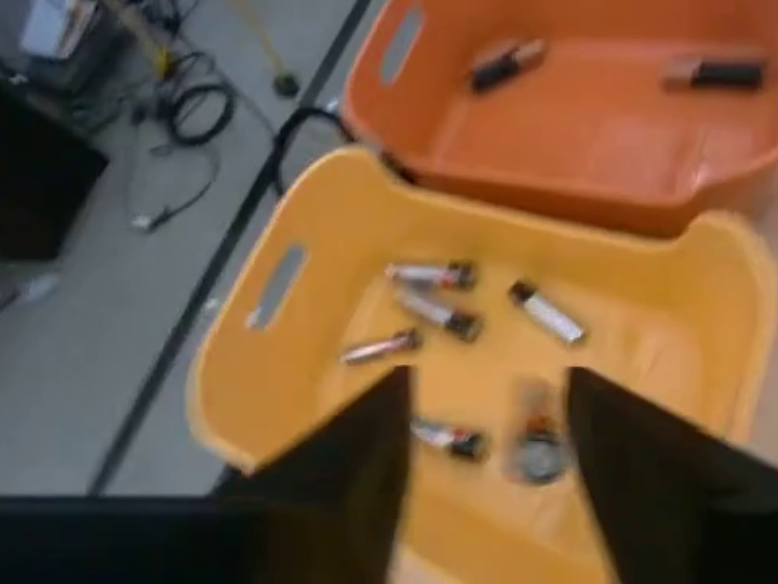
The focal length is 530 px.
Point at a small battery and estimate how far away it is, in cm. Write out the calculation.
Position in the image: (555, 322)
Opposite edges: (512, 284), (579, 341)
Size in the image = √((579 − 512)² + (341 − 284)²) = 88 px
Physical size ≈ 4.3 cm
Distance from the camera = focal length × physical size / size in the image = 530 × 4.3 / 88 = 25.9 cm
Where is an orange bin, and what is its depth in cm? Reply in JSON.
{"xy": [587, 146], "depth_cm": 28.7}
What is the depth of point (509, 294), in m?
0.261
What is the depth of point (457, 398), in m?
0.257
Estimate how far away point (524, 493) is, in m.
0.230
